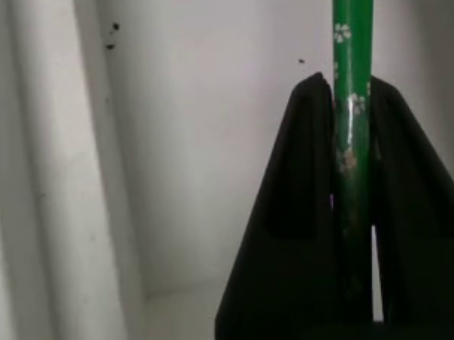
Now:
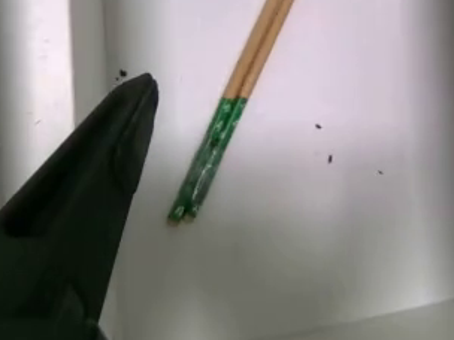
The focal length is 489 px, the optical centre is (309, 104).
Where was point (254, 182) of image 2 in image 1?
[249, 119]
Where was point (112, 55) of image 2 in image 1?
[104, 11]
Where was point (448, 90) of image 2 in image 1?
[419, 19]
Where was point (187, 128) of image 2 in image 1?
[180, 75]
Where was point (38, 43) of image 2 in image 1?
out of view
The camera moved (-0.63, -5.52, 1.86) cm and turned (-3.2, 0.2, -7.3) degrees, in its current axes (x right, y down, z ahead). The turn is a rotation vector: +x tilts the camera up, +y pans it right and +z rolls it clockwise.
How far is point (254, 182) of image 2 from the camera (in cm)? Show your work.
In image 1: (249, 119)
Lens distortion: small
With the camera's turn undone = (249, 119) rotated by (3.2, -0.2, 7.3) degrees = (248, 84)
Parallax in y = 84 − 182 = -98 px
Pixels from centre = 84 − 104 = -20 px
Depth = (focal length × move down − pixels from centre × move ahead) / parallax = (489 × (-5.52) − (-20) × 1.86) / (-98) = (-2699.28 − (-37.2)) / (-98) = -2662.08 / (-98) = 27.2 cm
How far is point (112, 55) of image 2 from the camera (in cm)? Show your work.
In image 1: (104, 11)
Lens distortion: small
With the camera's turn undone = (104, 11) rotated by (3.2, -0.2, 7.3) degrees = (115, -44)
Parallax in y = -44 − 55 = -99 px
Pixels from centre = -44 − 104 = -148 px
Depth = (focal length × move down − pixels from centre × move ahead) / parallax = (489 × (-5.52) − (-148) × 1.86) / (-99) = (-2699.28 − (-275.28)) / (-99) = -2424 / (-99) = 24.5 cm
